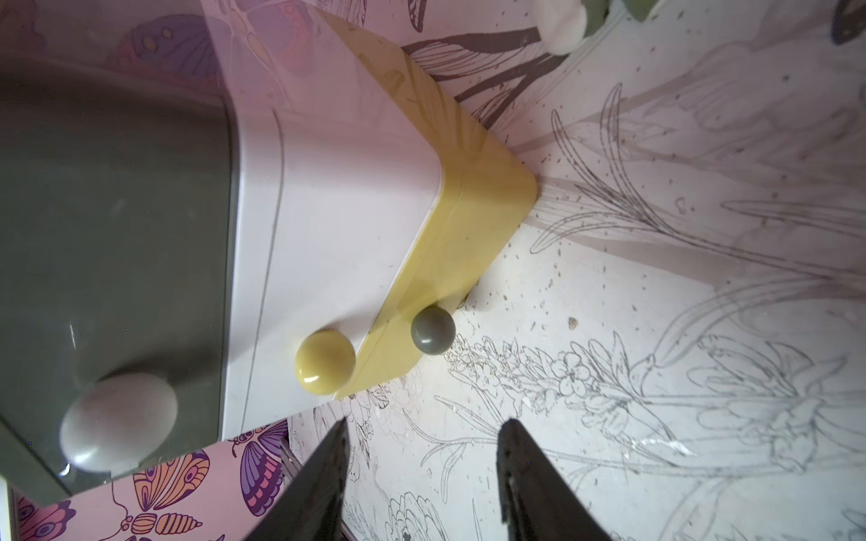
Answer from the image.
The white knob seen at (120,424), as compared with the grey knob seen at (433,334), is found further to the left in the image.
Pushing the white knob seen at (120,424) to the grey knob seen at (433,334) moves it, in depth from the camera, farther
